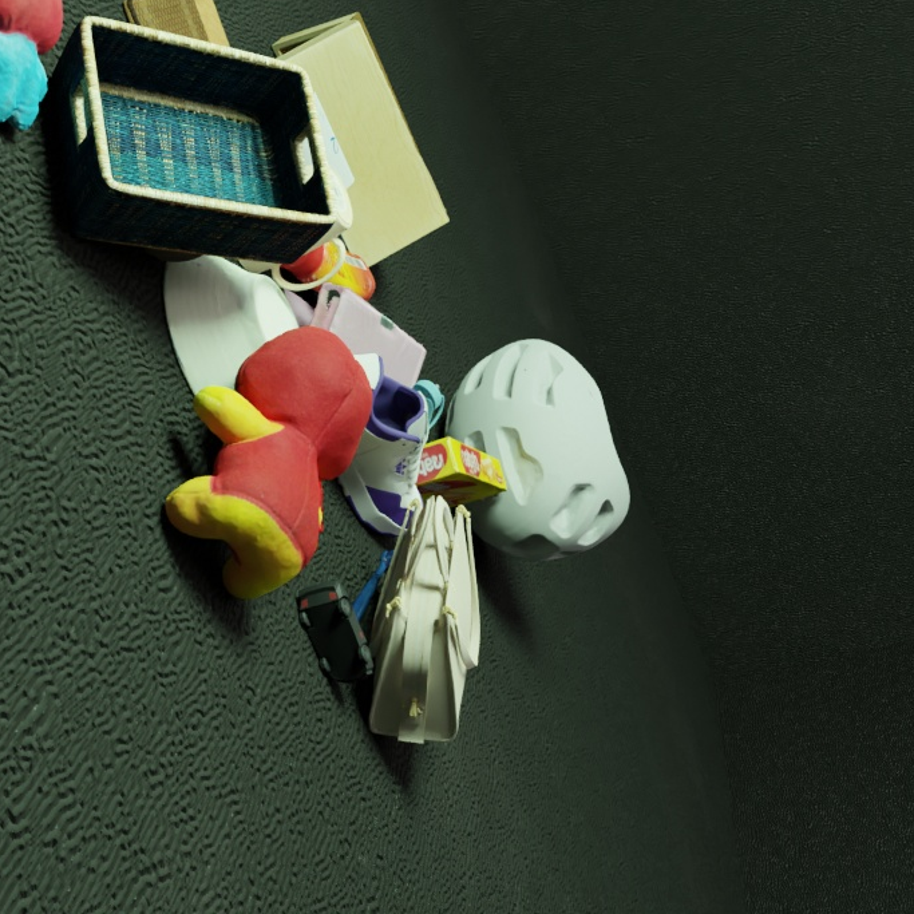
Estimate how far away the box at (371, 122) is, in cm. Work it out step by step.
Edge pixels: (316, 26), (405, 248)
Physical size ≈ 27.5 cm
Size in the image = √((405 - 316)² + (248 - 26)²) = 239 px
Focal length ≈ 1230 px
Depth = focal length × physical size / size in the image = 1230 × 27.5 / 239 = 141.5 cm
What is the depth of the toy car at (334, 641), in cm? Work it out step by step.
Edge pixels: (314, 588), (355, 683)
Physical size ≈ 8.7 cm
Size in the image = √((355 - 314)² + (683 - 588)²) = 103 px
Depth = focal length × physical size / size in the image = 1230 × 8.7 / 103 = 103.9 cm
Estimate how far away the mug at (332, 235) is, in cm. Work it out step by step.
Edge pixels: (243, 268), (350, 170)
Physical size ≈ 13.5 cm
Size in the image = √((350 - 243)² + (268 - 170)²) = 145 px
Depth = focal length × physical size / size in the image = 1230 × 13.5 / 145 = 114.5 cm
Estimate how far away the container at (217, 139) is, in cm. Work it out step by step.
Edge pixels: (61, 189), (346, 189)
Physical size ≈ 20.9 cm
Size in the image = 346 - 61 = 285 px
Depth = focal length × physical size / size in the image = 1230 × 20.9 / 285 = 90.2 cm
